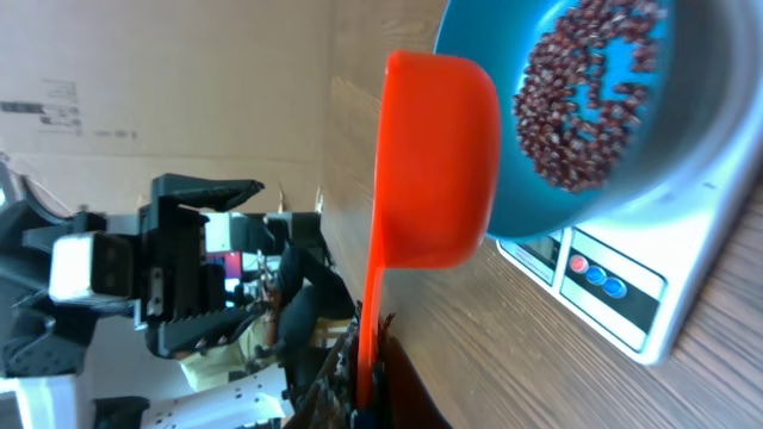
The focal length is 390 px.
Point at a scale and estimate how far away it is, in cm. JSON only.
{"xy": [621, 266], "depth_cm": 23.2}
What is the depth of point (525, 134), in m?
0.269
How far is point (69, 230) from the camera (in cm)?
25.4
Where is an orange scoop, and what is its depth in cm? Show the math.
Location: (438, 148)
Edges: (373, 229), (481, 239)
Apparent span = √((481 - 373)² + (239 - 229)²) = 108 px
Actual span ≈ 2.8 cm
Depth = focal length × actual span / apparent span = 390 × 2.8 / 108 = 10.1 cm
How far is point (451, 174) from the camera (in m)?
0.093
